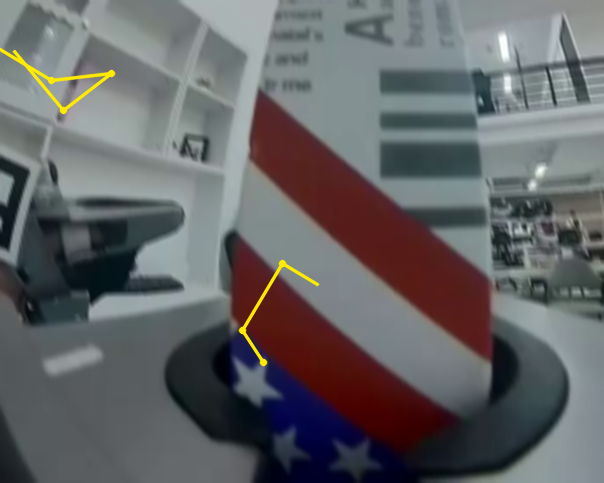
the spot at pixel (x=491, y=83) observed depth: 3.0 m.
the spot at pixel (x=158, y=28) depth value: 0.9 m.
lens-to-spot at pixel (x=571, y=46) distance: 1.9 m.
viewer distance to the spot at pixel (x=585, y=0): 1.4 m.
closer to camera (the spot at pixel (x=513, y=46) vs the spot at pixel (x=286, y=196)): The spot at pixel (x=286, y=196).
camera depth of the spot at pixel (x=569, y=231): 2.5 m.
